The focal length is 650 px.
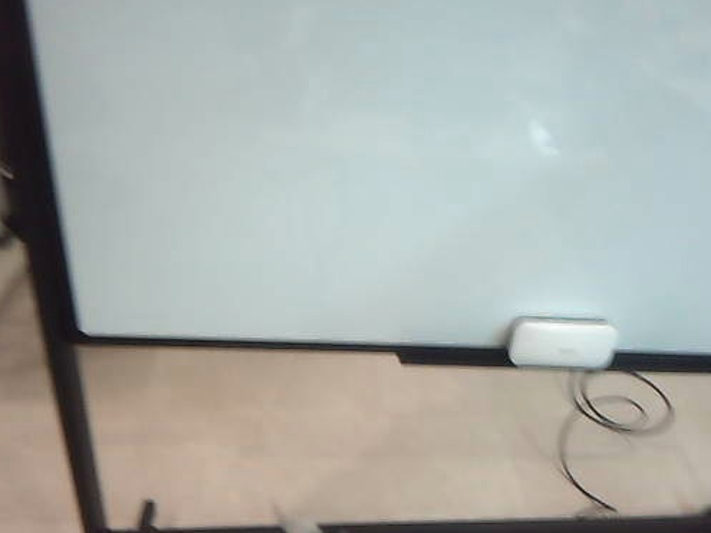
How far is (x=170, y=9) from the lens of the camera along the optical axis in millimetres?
610

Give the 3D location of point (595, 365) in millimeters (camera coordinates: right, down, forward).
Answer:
(301, 125, 802)

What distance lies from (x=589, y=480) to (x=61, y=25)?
4.690 feet

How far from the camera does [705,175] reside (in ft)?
2.321

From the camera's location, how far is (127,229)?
2.353 feet

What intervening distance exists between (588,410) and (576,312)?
1.061 metres

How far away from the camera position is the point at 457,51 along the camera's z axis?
0.634 m

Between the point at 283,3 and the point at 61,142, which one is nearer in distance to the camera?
the point at 283,3

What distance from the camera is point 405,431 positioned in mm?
1632

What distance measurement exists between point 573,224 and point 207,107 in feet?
1.357

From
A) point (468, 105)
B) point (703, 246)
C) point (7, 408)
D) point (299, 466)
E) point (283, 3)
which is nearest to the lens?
point (283, 3)

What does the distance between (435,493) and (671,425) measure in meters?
0.712

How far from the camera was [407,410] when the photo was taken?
1.702m

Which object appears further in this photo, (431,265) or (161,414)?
(161,414)

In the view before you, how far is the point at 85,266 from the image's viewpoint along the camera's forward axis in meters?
0.738

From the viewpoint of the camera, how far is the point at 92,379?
1747 millimetres

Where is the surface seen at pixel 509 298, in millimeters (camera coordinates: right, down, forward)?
(187, 38, 781)

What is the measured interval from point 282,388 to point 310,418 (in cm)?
14.0

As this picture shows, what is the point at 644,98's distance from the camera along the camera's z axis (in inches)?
26.04

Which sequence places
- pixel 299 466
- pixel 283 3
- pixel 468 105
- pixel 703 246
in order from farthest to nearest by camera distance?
pixel 299 466 → pixel 703 246 → pixel 468 105 → pixel 283 3

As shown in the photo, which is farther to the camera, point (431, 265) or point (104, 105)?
point (431, 265)

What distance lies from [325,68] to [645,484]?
52.97 inches

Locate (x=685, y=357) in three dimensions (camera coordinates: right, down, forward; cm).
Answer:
(43.2, 11.8, 83.1)
